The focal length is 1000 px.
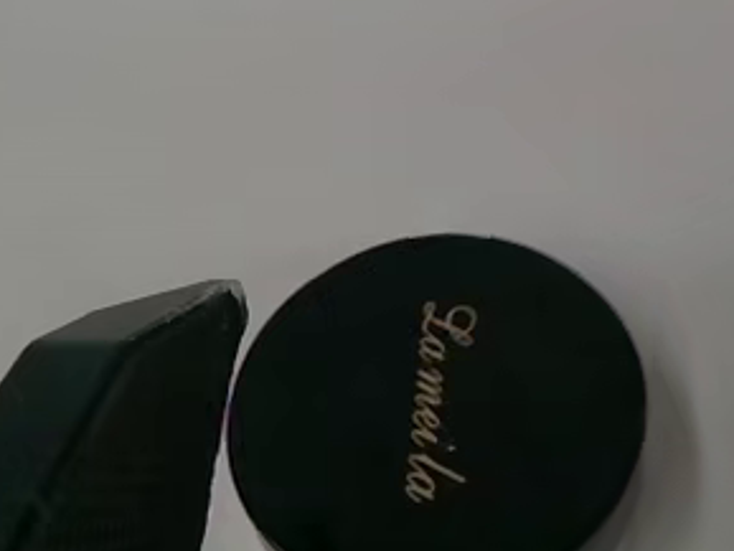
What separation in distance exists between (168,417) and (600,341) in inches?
2.27

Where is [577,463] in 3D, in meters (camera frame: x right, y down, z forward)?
(0.024, 0.021, 0.113)

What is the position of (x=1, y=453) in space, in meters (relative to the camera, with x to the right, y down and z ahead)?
(-0.023, 0.011, 0.067)

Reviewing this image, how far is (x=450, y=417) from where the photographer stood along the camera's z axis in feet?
0.386

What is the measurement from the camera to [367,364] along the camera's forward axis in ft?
0.401

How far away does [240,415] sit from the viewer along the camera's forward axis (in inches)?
4.76

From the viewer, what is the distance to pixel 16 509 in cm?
6.3

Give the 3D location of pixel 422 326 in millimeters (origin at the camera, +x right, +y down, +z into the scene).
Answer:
(7, 6, 124)

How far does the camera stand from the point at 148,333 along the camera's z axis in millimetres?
80

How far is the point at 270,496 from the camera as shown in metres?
0.116

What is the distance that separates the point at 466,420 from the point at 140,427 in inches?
1.94

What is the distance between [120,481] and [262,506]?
44mm

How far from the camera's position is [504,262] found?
127 millimetres

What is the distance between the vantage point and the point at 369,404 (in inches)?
4.71

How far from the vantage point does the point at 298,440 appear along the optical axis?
0.119 meters
